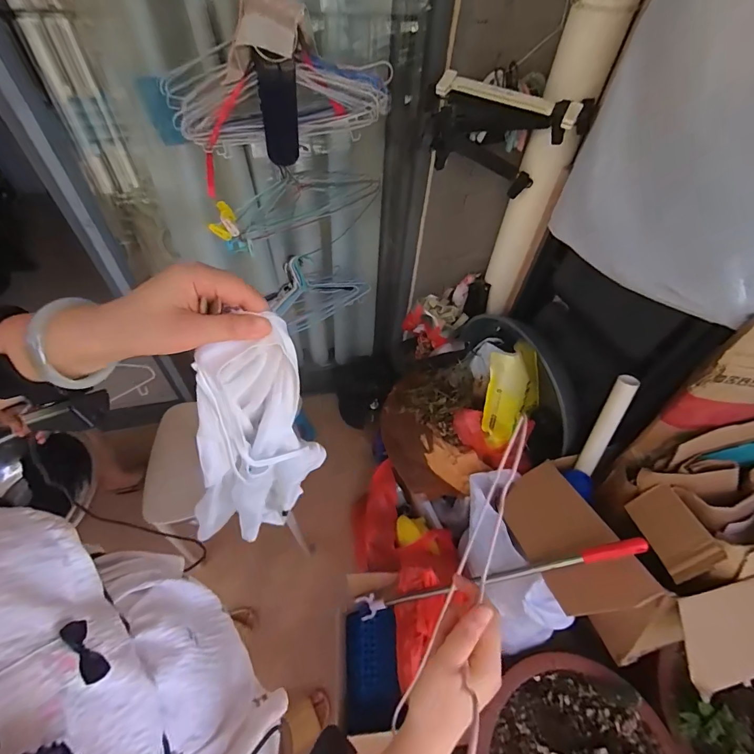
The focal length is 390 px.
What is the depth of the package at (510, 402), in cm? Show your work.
Edge pixels: (519, 342), (506, 445)
Real span ~ 26.5 cm
Apparent span = sqrt((519 - 506)**2 + (445 - 342)**2) = 104 px
Distance = focal length * real span / apparent span = 390 * 26.5 / 104 = 99.4 cm
